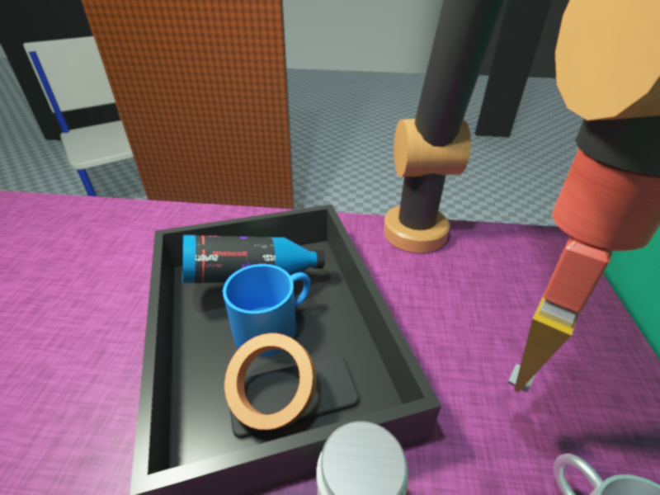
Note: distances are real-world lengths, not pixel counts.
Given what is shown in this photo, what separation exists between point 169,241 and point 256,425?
0.347 meters

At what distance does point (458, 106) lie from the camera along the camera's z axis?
0.548 meters

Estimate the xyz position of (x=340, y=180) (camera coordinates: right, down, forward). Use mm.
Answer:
(66, -427, 2496)

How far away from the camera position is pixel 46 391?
1.628ft

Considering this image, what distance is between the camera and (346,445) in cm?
34.2

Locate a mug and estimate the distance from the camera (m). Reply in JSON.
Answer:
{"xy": [262, 295], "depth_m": 0.586}

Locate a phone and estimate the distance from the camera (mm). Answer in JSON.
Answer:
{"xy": [285, 387], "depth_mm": 491}

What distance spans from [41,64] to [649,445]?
2315mm

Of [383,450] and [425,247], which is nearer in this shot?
[383,450]

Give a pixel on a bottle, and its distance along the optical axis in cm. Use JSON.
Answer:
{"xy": [241, 255], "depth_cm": 55.0}

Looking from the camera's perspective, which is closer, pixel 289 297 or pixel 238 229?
pixel 289 297

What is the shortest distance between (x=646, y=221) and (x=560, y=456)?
0.263 m

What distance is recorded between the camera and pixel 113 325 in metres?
0.580

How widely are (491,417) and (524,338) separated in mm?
147

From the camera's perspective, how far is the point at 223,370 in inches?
20.44

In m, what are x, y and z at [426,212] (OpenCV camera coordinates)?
(0.170, -0.061, 0.687)

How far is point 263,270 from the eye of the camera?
554 millimetres

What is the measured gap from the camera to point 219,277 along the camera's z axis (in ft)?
1.804

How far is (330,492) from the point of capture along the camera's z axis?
315mm

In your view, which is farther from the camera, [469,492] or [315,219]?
[315,219]
